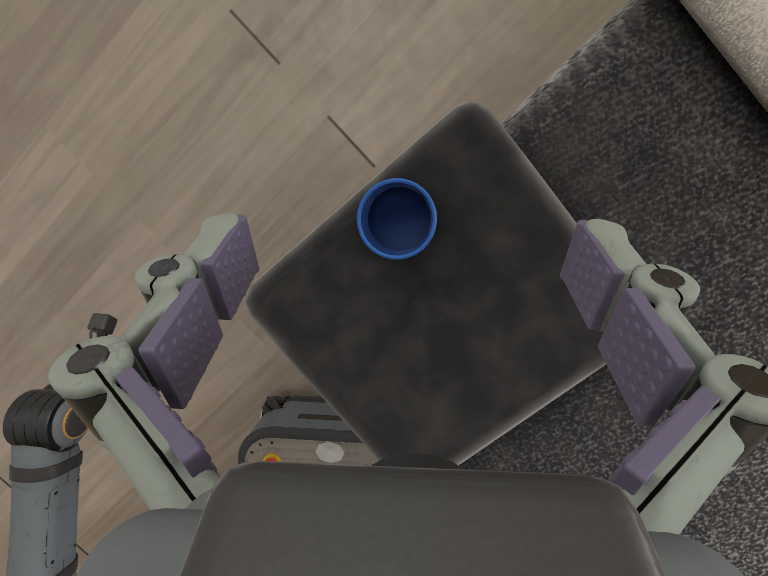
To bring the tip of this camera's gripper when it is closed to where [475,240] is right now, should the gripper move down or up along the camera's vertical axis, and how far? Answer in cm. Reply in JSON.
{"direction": "up", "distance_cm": 2.7}

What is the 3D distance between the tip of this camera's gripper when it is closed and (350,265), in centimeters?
24.0

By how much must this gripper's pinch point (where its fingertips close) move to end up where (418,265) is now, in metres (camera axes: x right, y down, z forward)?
(0.023, -0.006, 0.232)

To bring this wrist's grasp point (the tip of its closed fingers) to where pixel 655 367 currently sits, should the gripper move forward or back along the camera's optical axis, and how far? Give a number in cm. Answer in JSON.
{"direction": "back", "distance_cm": 4.8}

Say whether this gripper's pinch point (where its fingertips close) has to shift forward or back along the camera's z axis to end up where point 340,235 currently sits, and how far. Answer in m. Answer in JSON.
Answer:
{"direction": "forward", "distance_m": 0.233}

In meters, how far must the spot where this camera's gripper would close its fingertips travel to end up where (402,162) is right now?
0.244

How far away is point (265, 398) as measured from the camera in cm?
125.2

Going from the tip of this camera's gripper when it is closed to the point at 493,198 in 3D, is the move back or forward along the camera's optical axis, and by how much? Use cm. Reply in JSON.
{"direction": "forward", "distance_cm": 21.7}

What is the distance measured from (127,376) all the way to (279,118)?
1.141 metres

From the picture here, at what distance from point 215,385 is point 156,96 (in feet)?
2.742

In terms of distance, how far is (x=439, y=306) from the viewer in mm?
377

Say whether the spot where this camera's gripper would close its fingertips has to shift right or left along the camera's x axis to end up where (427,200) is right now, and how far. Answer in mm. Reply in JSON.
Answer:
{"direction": "right", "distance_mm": 26}

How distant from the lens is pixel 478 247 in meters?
0.364

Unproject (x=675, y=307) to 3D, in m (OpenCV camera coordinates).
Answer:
(0.070, 0.005, 0.099)

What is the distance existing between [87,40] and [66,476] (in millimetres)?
1149

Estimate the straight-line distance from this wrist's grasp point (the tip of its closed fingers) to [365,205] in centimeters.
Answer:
19.8

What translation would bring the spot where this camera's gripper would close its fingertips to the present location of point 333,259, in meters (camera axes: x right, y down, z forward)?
(-0.055, -0.011, 0.237)

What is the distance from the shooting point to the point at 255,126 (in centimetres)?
110.4

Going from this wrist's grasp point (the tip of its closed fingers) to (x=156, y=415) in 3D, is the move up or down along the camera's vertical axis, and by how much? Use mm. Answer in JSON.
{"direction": "down", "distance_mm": 38}

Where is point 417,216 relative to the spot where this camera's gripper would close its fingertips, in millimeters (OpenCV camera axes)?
(21, -48, 222)
